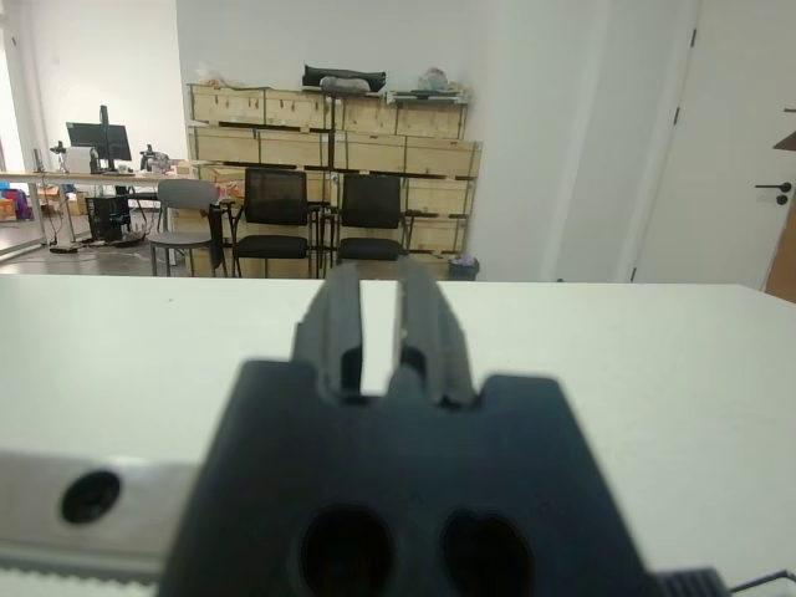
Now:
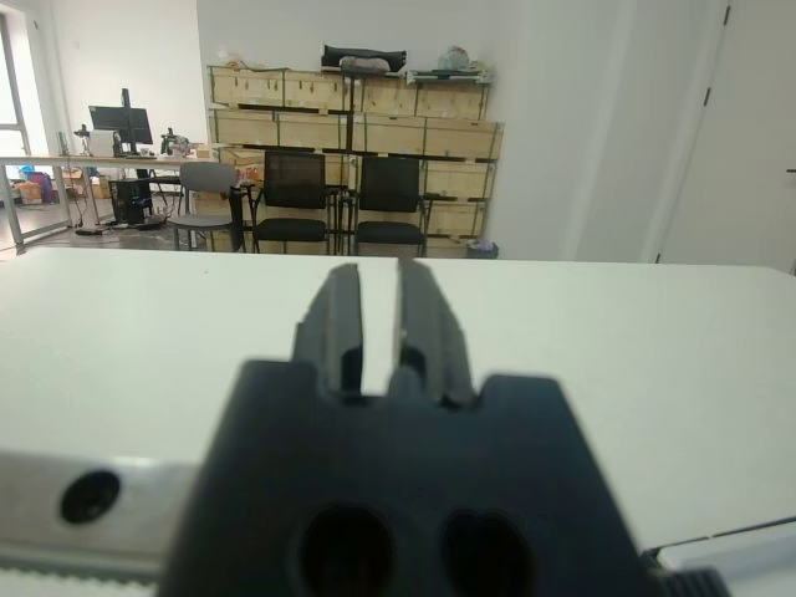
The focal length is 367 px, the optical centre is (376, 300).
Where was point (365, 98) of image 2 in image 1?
[345, 117]
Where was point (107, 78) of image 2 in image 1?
[86, 95]
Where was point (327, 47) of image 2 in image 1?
[308, 67]
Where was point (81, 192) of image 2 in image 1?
[57, 208]
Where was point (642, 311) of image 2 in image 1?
[616, 334]
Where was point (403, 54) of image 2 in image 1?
[383, 74]
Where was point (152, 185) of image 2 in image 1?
[131, 202]
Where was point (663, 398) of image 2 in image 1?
[638, 431]
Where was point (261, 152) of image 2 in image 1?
[242, 169]
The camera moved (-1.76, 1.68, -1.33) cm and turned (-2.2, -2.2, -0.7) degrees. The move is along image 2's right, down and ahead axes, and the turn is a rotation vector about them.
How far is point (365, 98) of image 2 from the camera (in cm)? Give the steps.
In image 1: (345, 117)
Lens distortion: small
With the camera's turn undone = (345, 117) rotated by (2.2, 2.2, 0.7) degrees = (361, 99)
Parallax in x = 361 - 365 = -4 px, too small to triangulate
Estimated depth ≈ 240.1 cm
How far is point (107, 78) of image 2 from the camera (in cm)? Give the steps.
In image 1: (86, 95)
Lens distortion: small
With the camera's turn undone = (86, 95) rotated by (2.2, 2.2, 0.7) degrees = (105, 79)
Parallax in x = 105 - 107 = -2 px, too small to triangulate
Estimated depth ≈ 322.2 cm
